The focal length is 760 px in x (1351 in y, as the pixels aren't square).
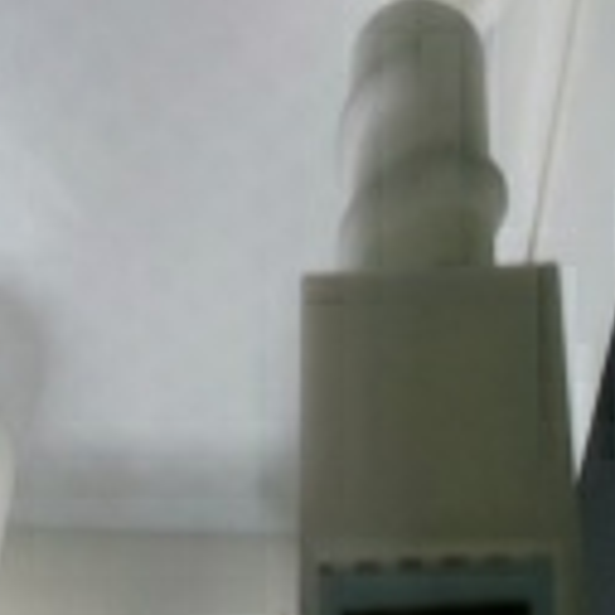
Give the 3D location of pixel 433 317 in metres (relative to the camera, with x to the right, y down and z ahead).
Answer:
(0.014, 0.001, 0.084)

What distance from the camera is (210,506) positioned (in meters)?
0.232

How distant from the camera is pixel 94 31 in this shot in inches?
6.76

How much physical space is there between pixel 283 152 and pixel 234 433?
57mm

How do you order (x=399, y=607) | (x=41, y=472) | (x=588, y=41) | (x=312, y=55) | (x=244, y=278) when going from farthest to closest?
(x=41, y=472), (x=244, y=278), (x=312, y=55), (x=588, y=41), (x=399, y=607)

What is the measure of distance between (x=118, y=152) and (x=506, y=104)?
9.0 centimetres

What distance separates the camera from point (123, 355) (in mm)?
209

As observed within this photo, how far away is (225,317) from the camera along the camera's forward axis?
0.203m

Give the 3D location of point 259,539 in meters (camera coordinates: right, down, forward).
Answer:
(-0.014, 0.039, 0.232)

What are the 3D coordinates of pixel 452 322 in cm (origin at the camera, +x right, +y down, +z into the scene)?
(1.6, 0.1, 8.3)

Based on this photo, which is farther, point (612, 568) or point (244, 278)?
point (612, 568)

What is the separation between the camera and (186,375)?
8.32 inches

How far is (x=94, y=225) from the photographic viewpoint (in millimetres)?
192

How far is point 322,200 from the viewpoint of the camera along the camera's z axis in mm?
188

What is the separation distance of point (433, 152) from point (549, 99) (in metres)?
0.067

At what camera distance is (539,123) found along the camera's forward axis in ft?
0.492

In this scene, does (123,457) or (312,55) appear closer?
(312,55)

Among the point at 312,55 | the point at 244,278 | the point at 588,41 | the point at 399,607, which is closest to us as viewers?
the point at 399,607

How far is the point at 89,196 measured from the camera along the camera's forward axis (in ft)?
0.621

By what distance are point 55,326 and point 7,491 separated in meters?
0.032

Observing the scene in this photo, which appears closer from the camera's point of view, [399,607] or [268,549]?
[399,607]

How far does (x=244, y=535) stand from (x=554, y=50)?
0.130 m

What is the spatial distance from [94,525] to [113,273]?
57mm
